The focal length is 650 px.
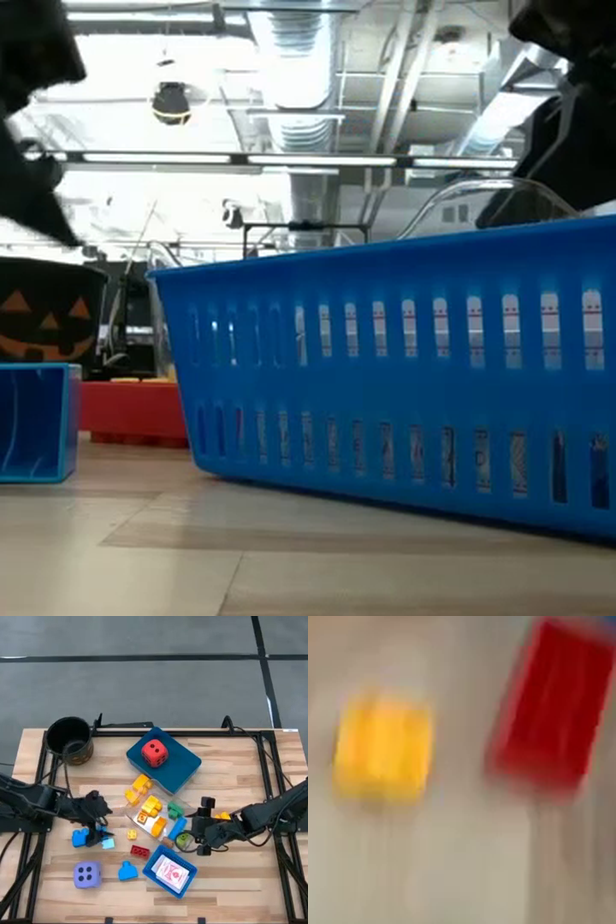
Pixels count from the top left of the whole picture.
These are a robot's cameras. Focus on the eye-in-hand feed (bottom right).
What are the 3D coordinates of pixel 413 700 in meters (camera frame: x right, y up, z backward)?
(-0.020, 0.027, -0.250)

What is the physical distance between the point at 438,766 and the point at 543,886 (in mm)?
57

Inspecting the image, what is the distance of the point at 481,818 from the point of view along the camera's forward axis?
244 millimetres

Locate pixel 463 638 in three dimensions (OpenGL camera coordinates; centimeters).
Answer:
(0.0, 5.4, -26.5)

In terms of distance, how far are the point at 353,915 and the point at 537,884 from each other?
6.8cm

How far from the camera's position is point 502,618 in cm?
27.5

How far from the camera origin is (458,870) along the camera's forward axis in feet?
0.771

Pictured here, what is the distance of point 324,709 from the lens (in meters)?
0.237

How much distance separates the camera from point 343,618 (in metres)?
0.251

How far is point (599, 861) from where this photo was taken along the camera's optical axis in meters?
0.254

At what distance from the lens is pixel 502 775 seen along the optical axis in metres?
0.240

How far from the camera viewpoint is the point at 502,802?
0.248 meters

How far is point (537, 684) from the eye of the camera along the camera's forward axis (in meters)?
0.247

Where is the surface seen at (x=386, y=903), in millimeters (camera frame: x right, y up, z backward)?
(-26, -45, -223)
